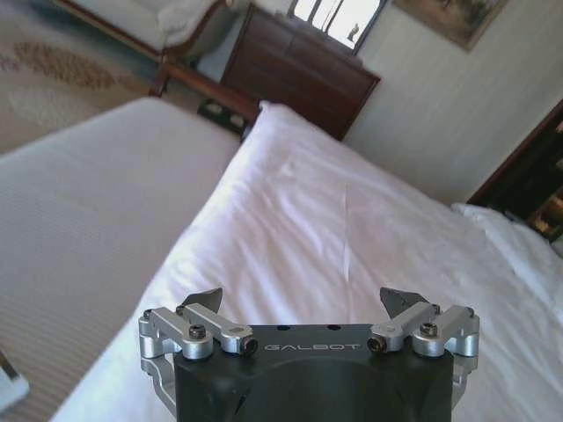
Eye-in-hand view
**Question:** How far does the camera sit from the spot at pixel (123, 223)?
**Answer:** Roughly 79 centimetres.

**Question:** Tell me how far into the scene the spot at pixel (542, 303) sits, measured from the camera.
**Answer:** Roughly 115 centimetres.

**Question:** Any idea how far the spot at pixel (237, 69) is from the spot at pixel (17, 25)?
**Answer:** Roughly 155 centimetres.

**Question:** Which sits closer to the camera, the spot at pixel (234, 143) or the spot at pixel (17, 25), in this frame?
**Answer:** The spot at pixel (234, 143).

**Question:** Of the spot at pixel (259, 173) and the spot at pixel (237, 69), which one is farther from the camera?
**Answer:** The spot at pixel (237, 69).

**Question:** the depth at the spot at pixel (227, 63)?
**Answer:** Roughly 284 centimetres.

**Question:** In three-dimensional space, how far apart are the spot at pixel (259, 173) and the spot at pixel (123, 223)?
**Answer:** Roughly 36 centimetres.

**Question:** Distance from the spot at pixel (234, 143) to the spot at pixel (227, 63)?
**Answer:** Roughly 170 centimetres.

